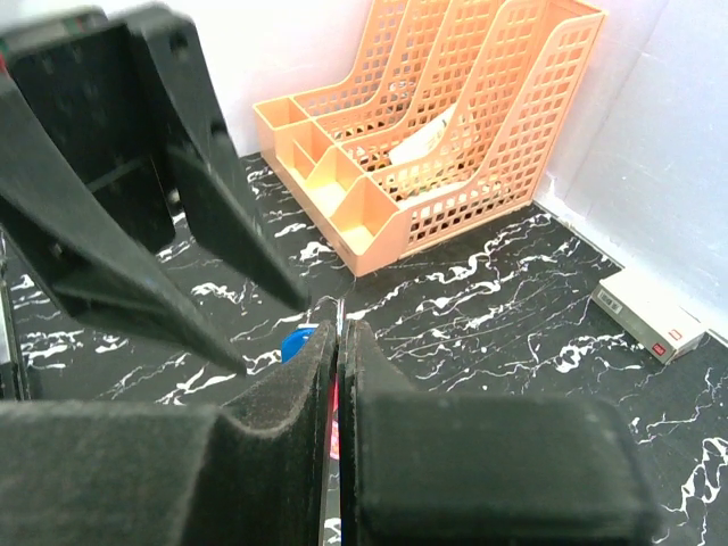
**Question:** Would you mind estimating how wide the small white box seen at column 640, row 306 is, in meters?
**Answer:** approximately 0.066m

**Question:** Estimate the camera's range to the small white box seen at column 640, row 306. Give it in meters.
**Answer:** approximately 0.524m

